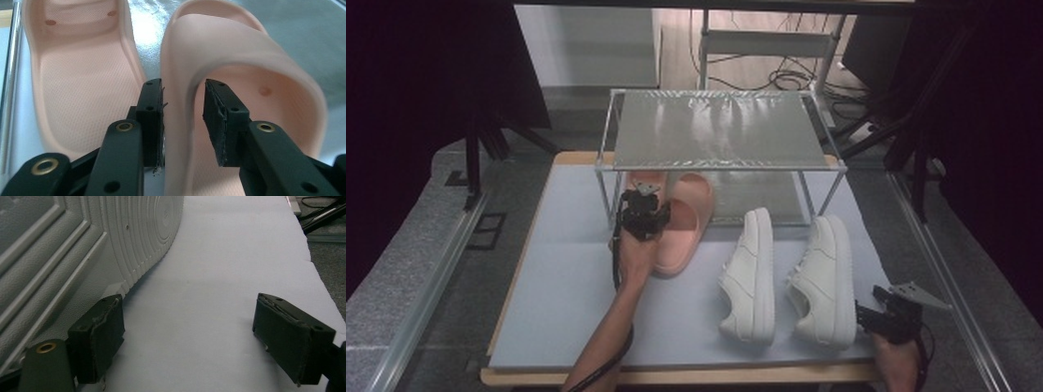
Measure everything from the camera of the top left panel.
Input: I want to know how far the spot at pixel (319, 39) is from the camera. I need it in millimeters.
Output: 266 mm.
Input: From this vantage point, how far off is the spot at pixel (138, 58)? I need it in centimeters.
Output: 18.7 cm.
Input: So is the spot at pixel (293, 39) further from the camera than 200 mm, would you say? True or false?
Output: True.
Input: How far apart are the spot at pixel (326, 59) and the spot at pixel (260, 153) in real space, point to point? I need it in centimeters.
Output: 24.7 cm.
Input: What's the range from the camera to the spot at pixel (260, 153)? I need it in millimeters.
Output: 66 mm.
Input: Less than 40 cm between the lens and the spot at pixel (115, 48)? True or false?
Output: True.
